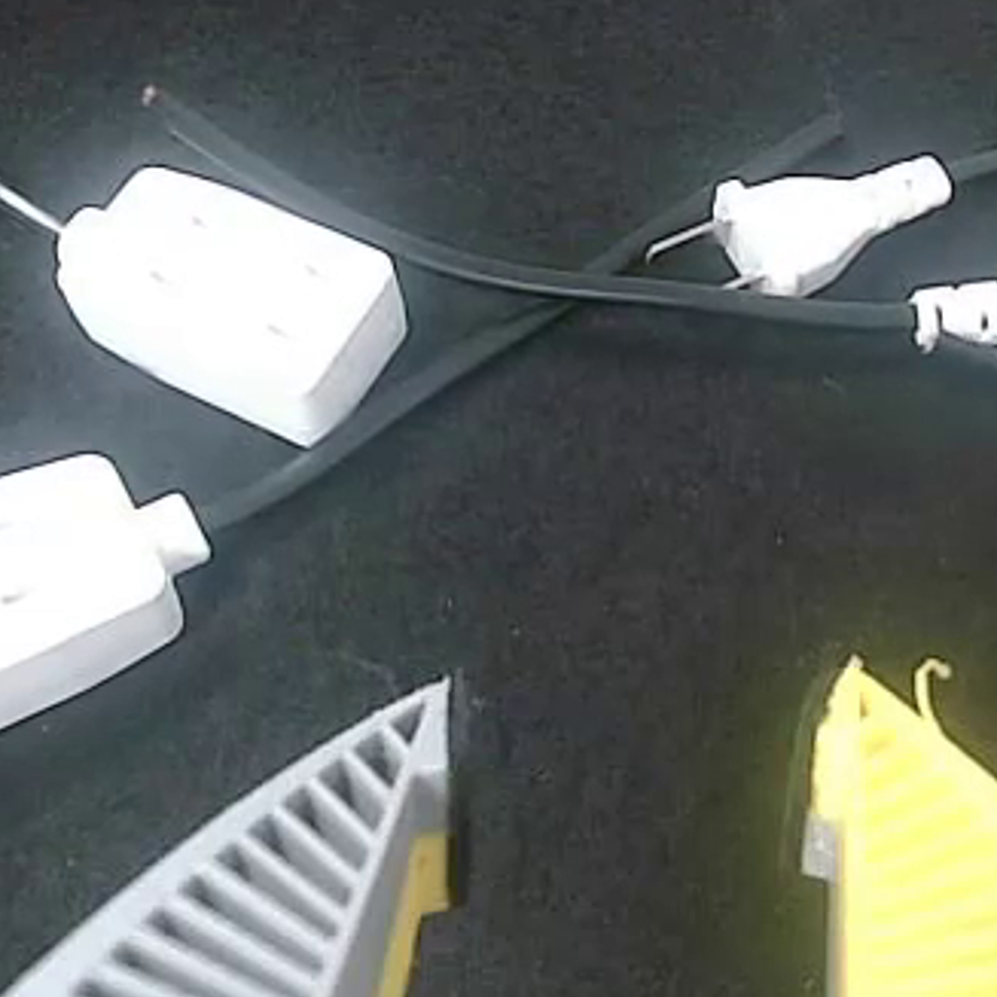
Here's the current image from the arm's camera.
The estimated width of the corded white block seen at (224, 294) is 0.032 m.
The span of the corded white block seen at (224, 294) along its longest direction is 0.055 m.
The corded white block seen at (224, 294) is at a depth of 0.213 m.
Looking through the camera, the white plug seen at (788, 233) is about 0.227 m away.
